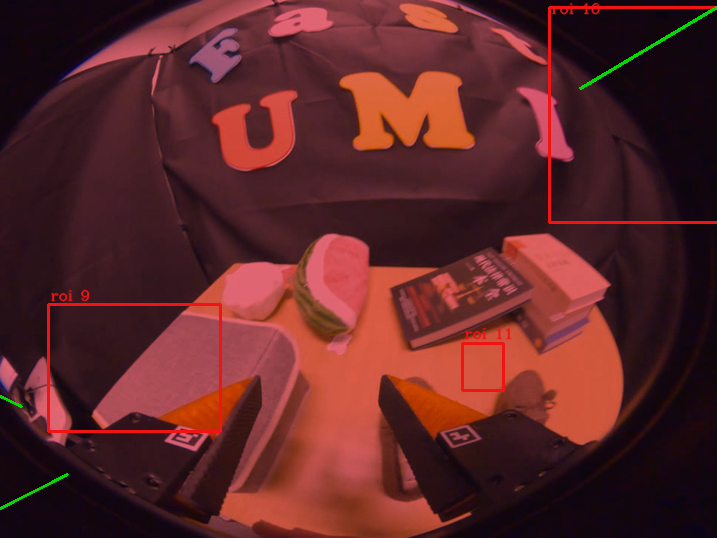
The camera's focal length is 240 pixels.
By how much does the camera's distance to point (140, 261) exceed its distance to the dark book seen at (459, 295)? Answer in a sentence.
Point (140, 261) is farther by 215 millimeters.
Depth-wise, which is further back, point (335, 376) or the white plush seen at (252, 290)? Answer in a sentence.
The white plush seen at (252, 290) is the farther one.
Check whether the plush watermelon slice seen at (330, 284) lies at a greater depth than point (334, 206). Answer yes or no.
No
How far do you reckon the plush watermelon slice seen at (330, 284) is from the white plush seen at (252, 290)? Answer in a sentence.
I get 181 millimeters.
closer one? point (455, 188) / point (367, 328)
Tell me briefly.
Point (367, 328), by the look of it.
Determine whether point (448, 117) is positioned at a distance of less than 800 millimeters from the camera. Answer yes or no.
Yes
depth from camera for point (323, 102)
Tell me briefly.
Depth: 543 millimeters.
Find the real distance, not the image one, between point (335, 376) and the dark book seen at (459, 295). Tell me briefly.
289 millimeters
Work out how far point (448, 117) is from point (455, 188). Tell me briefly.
Close to 252 millimeters.
